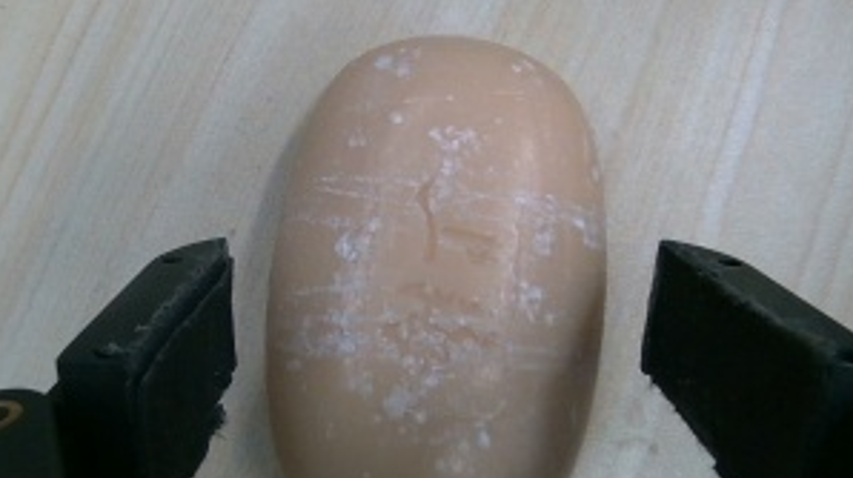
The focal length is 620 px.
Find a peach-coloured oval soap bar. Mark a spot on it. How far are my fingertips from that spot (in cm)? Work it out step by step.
Where the fingertips would meet: pixel (439, 282), depth ~ 11.4 cm
Peach-coloured oval soap bar: pixel (439, 287), depth ~ 9.8 cm
Ahead = object depth - fingertip depth = 9.8 - 11.4 = -1.6 cm
Right of the fingertips ~ -0.1 cm
Down from the fingertips ~ 0.0 cm
Total distance = sqrt(ahead**2 + right**2 + down**2) = sqrt((-1.6)**2 + (-0.1)**2 + 0.0**2) = 1.6 cm
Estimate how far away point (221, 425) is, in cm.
12.1
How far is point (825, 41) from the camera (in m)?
0.14
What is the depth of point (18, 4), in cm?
13.5
